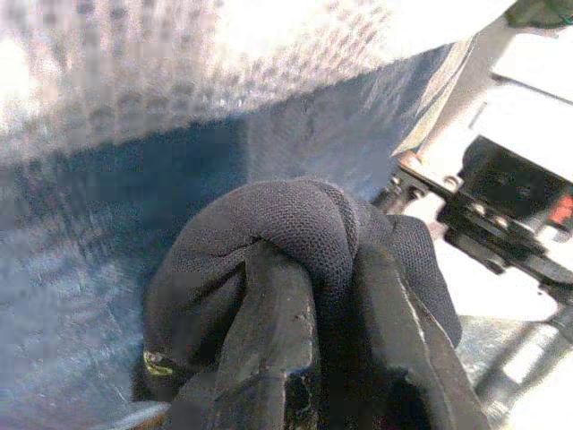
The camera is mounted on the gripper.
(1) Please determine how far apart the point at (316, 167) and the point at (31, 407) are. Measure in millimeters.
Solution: I get 245 millimeters.
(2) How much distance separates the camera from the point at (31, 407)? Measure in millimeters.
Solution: 238 millimeters.
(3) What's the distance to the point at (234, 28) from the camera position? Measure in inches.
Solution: It's about 4 inches away.
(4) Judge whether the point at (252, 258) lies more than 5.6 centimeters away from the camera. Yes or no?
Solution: Yes
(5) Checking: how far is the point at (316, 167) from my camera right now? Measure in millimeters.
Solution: About 252 millimeters from the camera.
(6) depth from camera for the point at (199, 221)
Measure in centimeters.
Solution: The depth is 10 centimeters.
